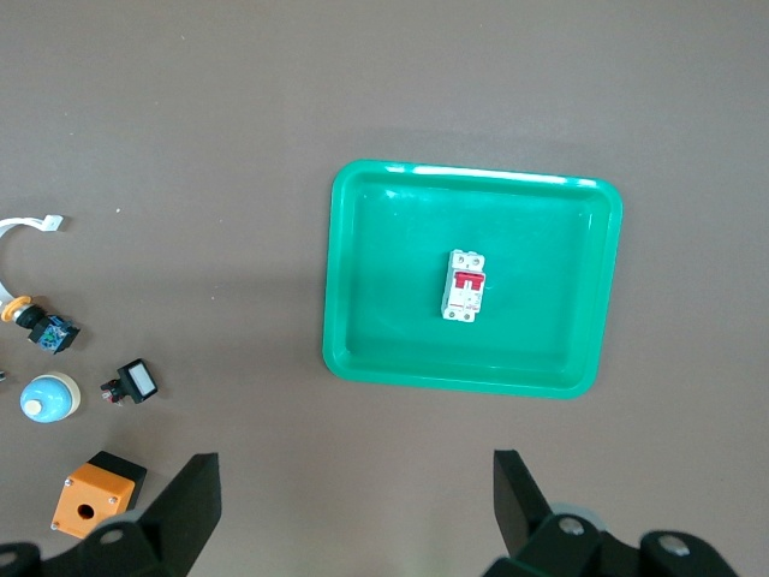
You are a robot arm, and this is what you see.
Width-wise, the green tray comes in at 33.0 centimeters.
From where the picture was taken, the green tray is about 55.5 centimeters away.
